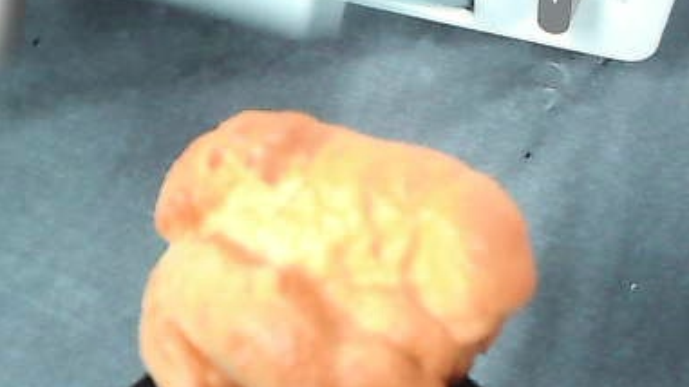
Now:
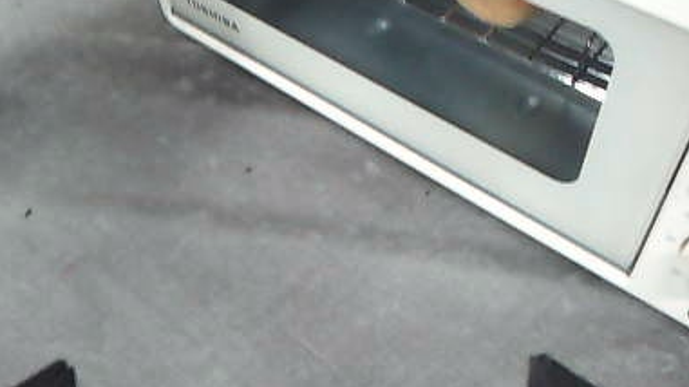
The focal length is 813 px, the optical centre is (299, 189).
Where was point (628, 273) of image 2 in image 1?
[472, 8]
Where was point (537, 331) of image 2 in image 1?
[402, 112]
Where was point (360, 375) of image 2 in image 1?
hidden
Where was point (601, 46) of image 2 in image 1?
out of view
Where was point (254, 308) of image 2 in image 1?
[82, 195]
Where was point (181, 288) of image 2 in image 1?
out of view
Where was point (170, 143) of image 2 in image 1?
out of view
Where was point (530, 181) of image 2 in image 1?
out of view
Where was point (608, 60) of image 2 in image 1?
out of view
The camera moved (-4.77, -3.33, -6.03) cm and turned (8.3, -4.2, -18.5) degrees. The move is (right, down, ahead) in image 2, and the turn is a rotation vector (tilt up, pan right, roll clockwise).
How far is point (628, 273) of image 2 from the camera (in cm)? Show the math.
Same point in image 1: (472, 8)
Lens distortion: small
Without the rotation = (472, 8) rotated by (-8.3, 4.2, 18.5) degrees = (561, 198)
Disparity in y = 198 - 273 = -75 px
Pixels from centre = 198 - 189 = 9 px
Depth = (focal length * move down - pixels from centre * move ahead) / disparity = (813 * (-3.33) - 9 * (-6.03)) / (-75) = (-2707.29 - (-54.27)) / (-75) = -2653.02 / (-75) = 35.4 cm
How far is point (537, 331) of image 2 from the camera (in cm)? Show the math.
Same point in image 1: (402, 112)
Lens distortion: small
Without the rotation = (402, 112) rotated by (-8.3, 4.2, 18.5) degrees = (463, 275)
Disparity in x = 463 - 537 = -74 px
Pixels from centre = 463 - 299 = 164 px
Depth = (focal length * move right - pixels from centre * move ahead) / disparity = (813 * (-4.77) - 164 * (-6.03)) / (-74) = (-3878.01 - (-988.92)) / (-74) = -2889.09 / (-74) = 39.0 cm
